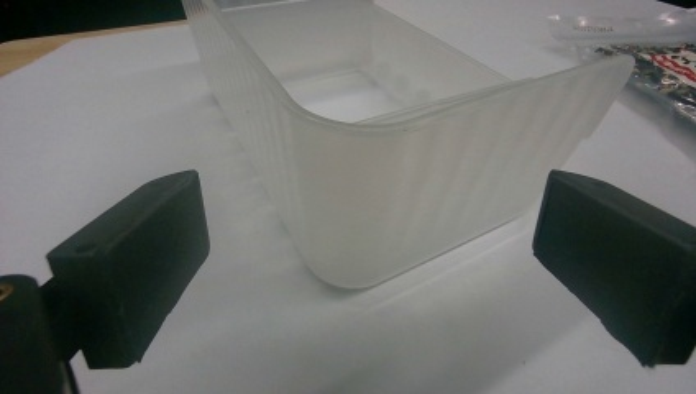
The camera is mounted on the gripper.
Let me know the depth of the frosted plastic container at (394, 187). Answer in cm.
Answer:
Somewhere near 10.5 centimeters.
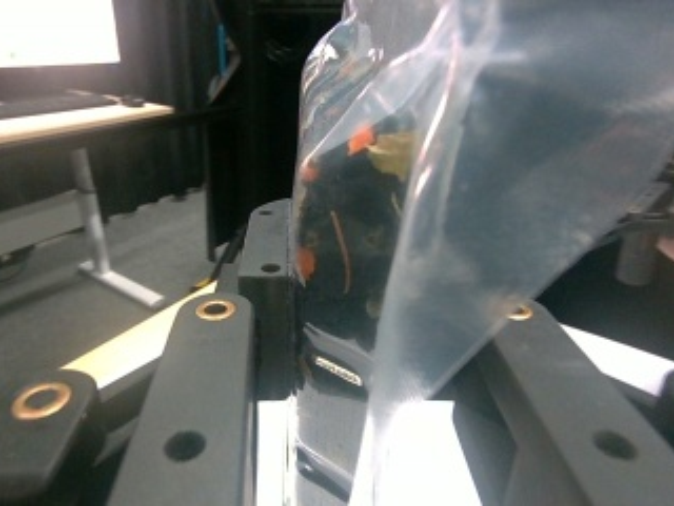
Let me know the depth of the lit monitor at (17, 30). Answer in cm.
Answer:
Somewhere near 132.8 centimeters.
